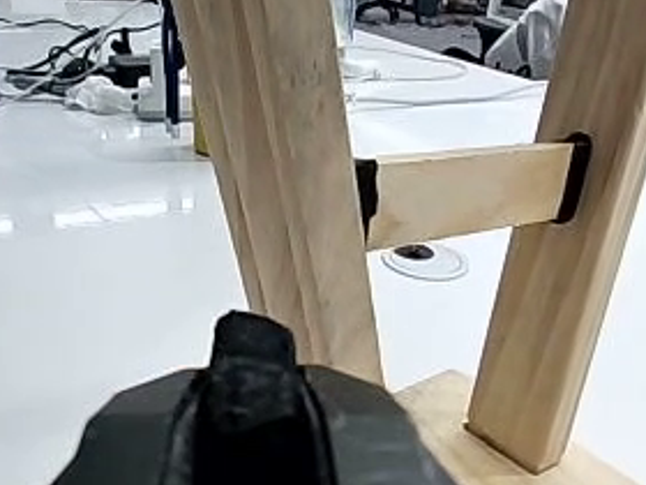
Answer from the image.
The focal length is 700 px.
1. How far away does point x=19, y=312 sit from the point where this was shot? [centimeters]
38.8 cm
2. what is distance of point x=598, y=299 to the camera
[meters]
0.258 m
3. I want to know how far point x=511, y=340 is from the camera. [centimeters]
27.3 cm
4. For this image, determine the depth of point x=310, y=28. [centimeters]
14.6 cm
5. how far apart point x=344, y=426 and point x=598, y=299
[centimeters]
20.4 cm
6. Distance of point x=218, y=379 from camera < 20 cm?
yep
